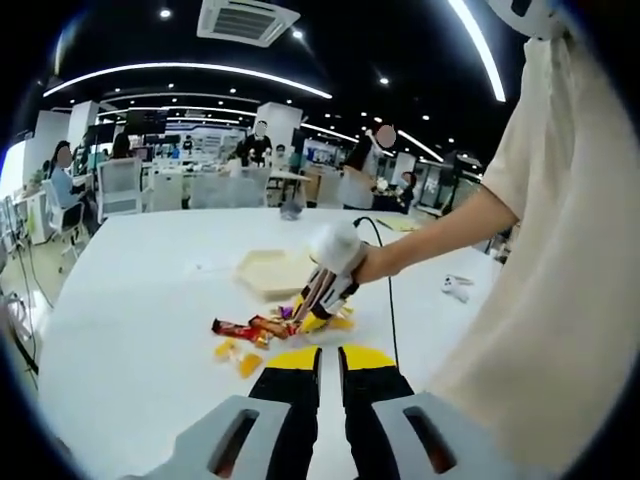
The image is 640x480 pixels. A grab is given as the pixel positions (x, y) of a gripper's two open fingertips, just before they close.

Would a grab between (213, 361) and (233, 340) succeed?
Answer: Yes

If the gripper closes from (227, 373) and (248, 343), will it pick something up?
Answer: Yes

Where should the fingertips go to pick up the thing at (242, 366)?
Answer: [[230, 368], [247, 347]]

